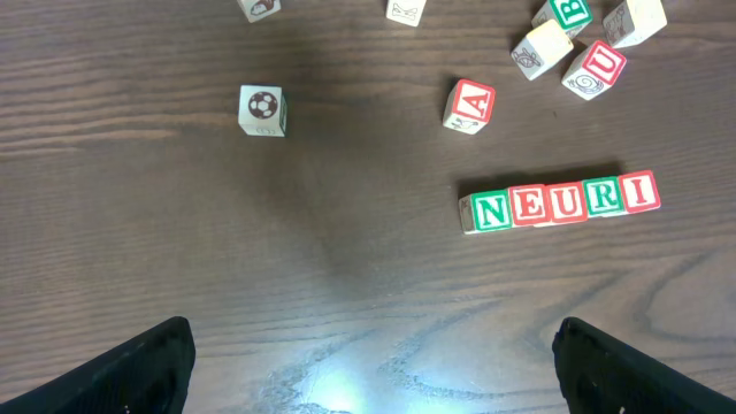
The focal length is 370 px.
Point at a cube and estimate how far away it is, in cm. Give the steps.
Position in the image: (545, 45)
Opposite edges: (529, 32), (552, 65)
Size in pixels = sqrt((552 - 529)^2 + (65 - 32)^2) = 40 px
Physical size: about 3.2 cm
Distance = focal length * physical size / size in pixels = 370 * 3.2 / 40 = 29.6 cm
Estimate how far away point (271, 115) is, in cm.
27.6
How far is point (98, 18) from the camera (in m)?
0.307
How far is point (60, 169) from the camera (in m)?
0.291
